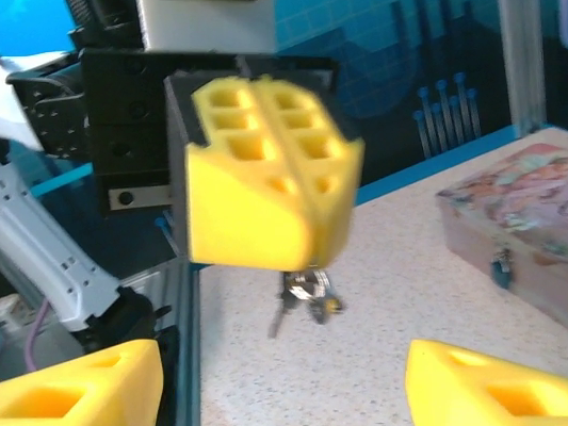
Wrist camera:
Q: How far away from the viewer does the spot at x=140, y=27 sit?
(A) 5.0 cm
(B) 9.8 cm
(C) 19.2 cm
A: (C)
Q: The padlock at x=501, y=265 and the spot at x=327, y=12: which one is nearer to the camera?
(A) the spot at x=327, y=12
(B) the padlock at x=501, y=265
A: (B)
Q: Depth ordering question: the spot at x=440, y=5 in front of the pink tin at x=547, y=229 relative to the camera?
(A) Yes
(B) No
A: (B)
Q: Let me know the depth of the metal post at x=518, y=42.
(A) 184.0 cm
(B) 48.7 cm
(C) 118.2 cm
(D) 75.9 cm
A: (D)
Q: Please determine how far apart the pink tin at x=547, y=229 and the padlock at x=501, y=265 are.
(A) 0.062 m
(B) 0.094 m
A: (A)
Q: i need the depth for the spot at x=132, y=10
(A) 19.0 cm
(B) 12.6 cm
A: (A)
